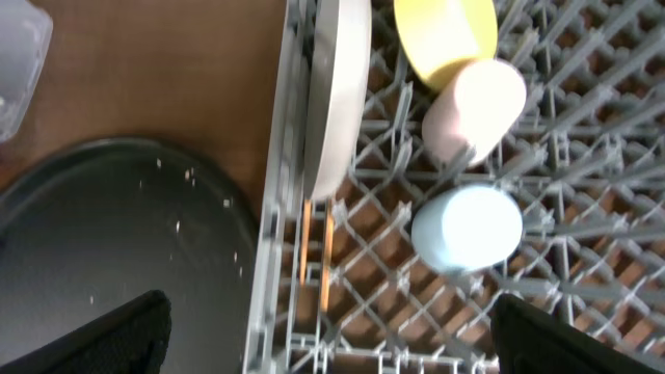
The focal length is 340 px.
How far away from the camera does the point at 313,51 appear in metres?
0.337

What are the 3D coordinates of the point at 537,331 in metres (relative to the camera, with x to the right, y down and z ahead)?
(0.046, 0.032, 0.074)

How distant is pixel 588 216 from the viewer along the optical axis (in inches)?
12.87

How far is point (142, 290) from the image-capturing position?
0.358 m

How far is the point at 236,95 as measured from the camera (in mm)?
415

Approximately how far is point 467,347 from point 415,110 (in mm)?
238

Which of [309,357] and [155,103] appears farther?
[155,103]

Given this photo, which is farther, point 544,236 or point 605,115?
point 605,115

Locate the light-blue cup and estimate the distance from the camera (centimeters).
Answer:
[469, 229], 24.1 centimeters

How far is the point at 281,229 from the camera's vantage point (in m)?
0.289

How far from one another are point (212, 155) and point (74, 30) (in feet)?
0.968

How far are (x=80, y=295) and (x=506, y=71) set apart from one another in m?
0.473

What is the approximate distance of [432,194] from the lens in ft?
1.135

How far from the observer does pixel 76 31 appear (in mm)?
467

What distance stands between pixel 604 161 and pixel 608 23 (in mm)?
189

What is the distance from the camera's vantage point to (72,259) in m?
0.375

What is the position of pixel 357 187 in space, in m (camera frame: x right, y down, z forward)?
(0.031, 0.001, 0.365)
